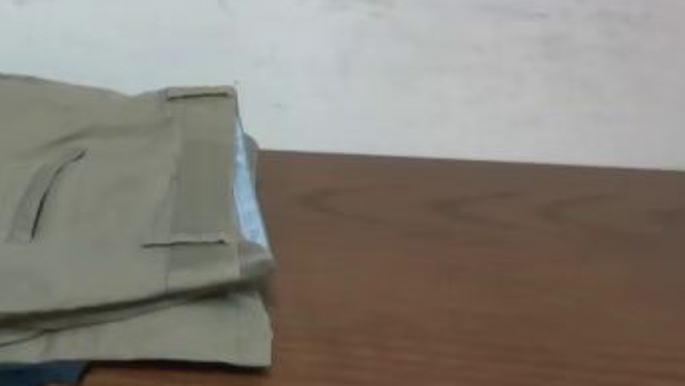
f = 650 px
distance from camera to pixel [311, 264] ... 17.7 in
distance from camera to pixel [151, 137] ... 17.8 in
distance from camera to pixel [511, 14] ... 23.2 in
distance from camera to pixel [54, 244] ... 13.1 in
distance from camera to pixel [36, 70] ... 22.2 in
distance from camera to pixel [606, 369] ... 15.1 in
